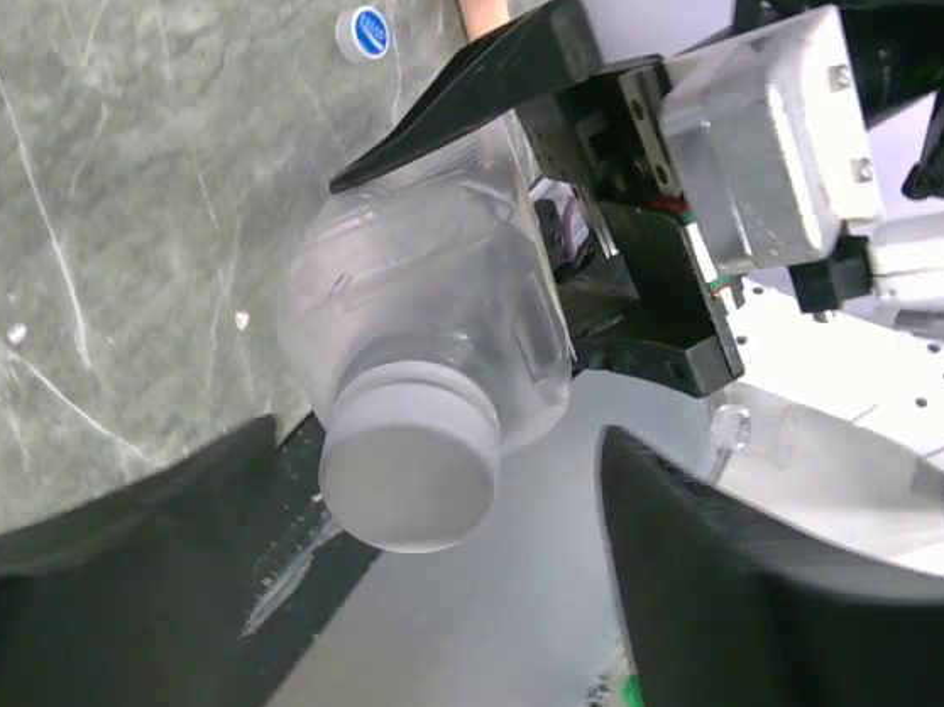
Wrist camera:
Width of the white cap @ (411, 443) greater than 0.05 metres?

no

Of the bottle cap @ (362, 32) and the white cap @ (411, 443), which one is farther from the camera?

Measured from the camera, the farther of the white cap @ (411, 443) and the bottle cap @ (362, 32) is the bottle cap.

